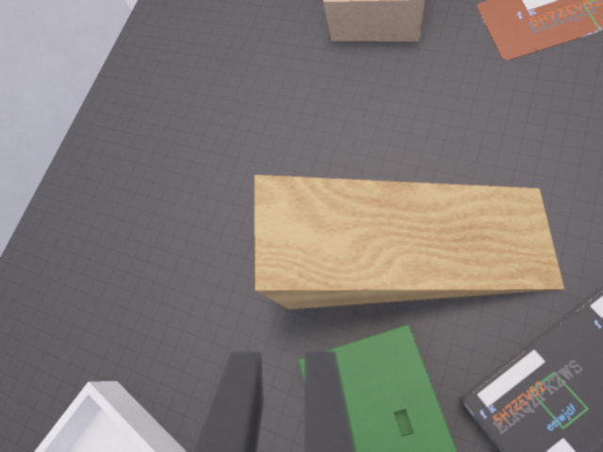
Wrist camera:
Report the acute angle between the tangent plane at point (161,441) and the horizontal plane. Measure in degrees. 90°
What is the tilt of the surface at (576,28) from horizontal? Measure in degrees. 0°
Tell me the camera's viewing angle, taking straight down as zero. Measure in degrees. 22°
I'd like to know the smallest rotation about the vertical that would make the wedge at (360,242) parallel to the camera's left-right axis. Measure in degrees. 2°
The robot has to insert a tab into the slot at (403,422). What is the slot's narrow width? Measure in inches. 0.3 inches
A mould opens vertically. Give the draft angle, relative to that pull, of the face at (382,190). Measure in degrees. 67°
